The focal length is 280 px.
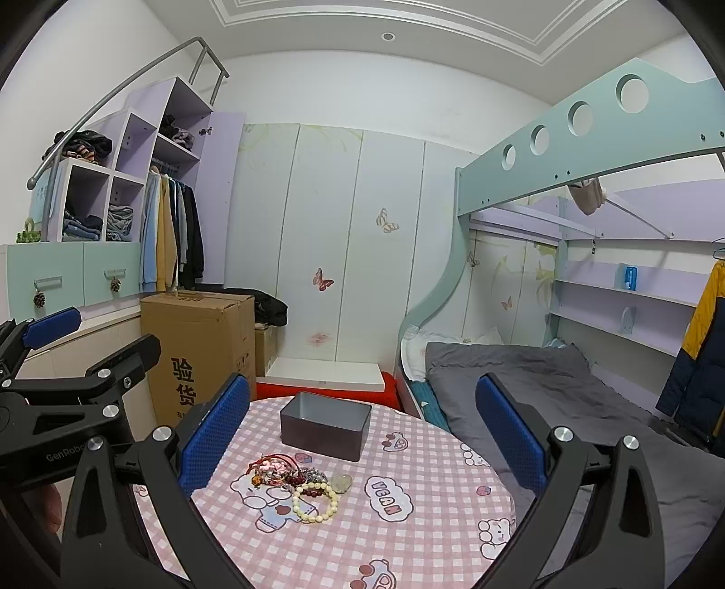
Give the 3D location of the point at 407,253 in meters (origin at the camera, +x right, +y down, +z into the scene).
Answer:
(0.272, -0.248, 1.643)

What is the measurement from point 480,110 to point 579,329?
168.2cm

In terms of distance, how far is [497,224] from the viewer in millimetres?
1611

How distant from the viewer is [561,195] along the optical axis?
164.6 cm

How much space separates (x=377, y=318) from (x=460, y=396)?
747mm

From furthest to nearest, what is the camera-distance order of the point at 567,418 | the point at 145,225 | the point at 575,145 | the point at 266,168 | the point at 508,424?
1. the point at 266,168
2. the point at 145,225
3. the point at 567,418
4. the point at 575,145
5. the point at 508,424

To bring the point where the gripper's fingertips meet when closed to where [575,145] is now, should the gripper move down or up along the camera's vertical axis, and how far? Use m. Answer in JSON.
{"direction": "up", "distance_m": 0.488}

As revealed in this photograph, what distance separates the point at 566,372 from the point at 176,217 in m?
2.26

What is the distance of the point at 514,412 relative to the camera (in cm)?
8.0

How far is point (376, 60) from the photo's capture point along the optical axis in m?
1.47

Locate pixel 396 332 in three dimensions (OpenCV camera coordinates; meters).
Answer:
(0.217, 0.228, 1.705)

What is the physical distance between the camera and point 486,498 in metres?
0.31

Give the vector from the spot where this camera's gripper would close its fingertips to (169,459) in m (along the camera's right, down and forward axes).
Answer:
(-0.057, 0.011, -0.073)

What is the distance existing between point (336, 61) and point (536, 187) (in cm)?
161.9

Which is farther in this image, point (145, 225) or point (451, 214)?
point (451, 214)

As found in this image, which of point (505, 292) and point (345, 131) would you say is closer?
point (345, 131)

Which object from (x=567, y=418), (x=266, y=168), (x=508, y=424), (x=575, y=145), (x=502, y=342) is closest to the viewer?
(x=508, y=424)

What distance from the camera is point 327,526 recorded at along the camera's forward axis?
26.5cm

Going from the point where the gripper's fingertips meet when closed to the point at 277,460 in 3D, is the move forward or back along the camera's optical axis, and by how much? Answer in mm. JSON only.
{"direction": "forward", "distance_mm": 251}

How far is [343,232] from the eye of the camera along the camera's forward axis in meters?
1.61

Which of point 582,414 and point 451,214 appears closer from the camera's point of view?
point 582,414

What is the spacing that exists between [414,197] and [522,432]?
1680mm

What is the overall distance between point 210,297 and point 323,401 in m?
0.83

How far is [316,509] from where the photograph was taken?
0.966 feet

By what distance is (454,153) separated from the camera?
62.24 inches

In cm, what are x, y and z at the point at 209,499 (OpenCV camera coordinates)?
(-20.7, 27.9, 26.3)

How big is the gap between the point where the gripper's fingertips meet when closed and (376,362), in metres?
1.64
